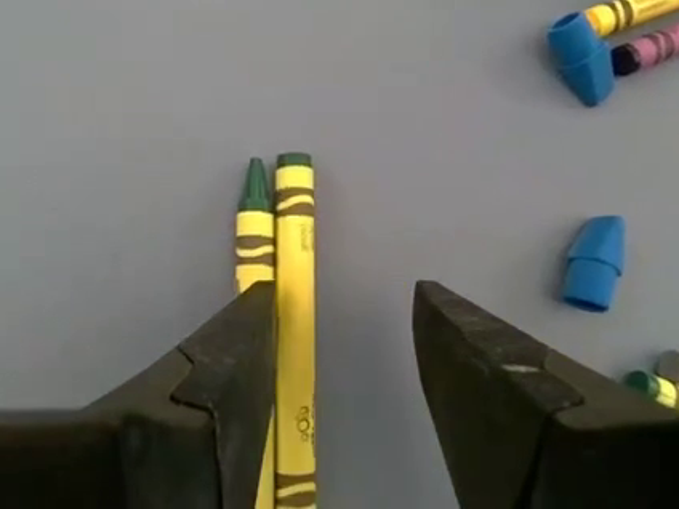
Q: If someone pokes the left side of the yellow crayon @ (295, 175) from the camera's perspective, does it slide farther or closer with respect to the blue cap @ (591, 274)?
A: closer
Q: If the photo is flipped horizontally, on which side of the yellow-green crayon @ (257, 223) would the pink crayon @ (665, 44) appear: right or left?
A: left
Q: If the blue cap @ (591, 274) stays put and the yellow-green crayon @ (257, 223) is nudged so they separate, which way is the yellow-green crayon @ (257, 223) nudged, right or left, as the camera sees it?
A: left
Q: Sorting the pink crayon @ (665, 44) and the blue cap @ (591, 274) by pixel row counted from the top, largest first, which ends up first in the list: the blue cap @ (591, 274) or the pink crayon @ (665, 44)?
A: the blue cap
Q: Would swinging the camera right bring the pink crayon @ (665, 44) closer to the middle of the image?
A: yes
